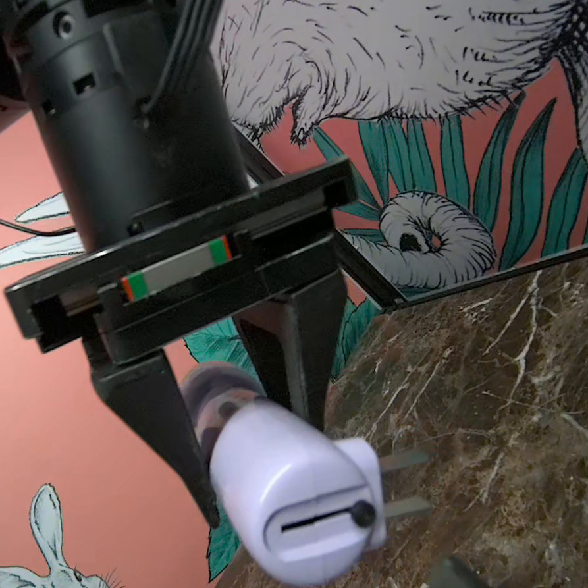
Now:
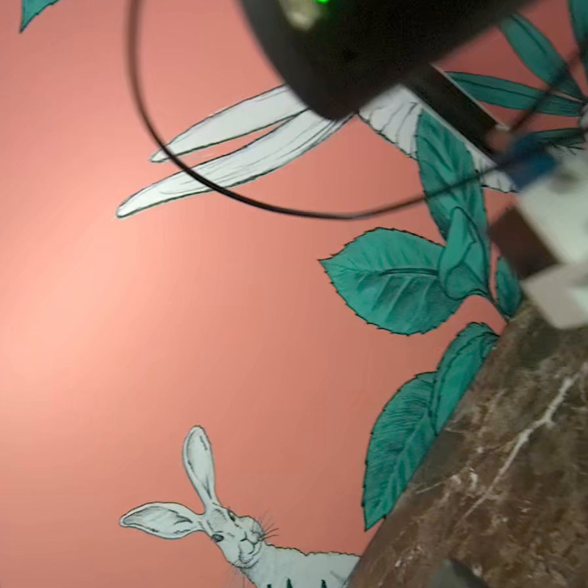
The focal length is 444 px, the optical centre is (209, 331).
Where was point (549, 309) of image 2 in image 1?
moved
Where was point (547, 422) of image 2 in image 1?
hidden
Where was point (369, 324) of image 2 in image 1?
hidden
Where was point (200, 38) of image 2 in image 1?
hidden
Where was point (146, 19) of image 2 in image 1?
hidden
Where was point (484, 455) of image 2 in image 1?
hidden
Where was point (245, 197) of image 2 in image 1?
hidden
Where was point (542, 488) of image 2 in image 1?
hidden
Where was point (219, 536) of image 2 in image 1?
out of view
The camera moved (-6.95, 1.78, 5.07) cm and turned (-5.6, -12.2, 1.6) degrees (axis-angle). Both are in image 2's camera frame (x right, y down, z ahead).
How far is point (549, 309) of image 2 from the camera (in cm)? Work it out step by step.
Same point in image 1: it moved, so can't triangulate
Depth ≈ 14.9 cm
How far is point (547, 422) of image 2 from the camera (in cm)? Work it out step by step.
Same point in image 1: hidden, so can't triangulate
Depth ≈ 47.4 cm
